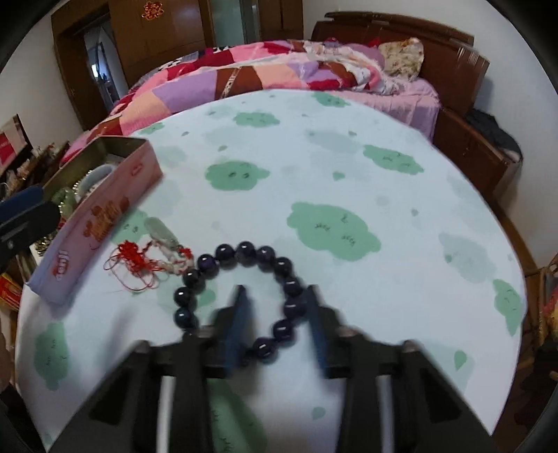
Farther one, pixel <99, 292> or pixel <179, 124>?
A: pixel <99, 292> B: pixel <179, 124>
B
Where along the depth axis is pixel <414, 91>, counting from the camera?
A: 809mm B: 1242mm
A
How far off is pixel <358, 212> from whoever took this picture?
A: 267mm B: 96mm C: 57mm D: 160mm
D
What's the straight distance from pixel <337, 123> over to pixel <414, 91>?
A: 669mm B: 221mm C: 385mm D: 1163mm
D
